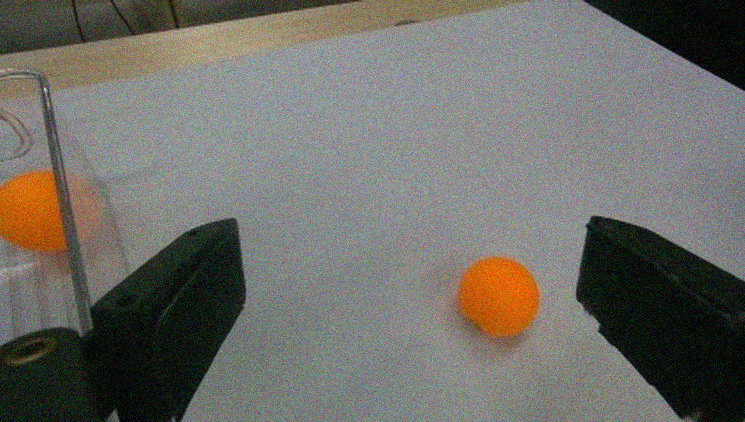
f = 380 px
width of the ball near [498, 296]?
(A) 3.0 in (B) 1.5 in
(B) 1.5 in
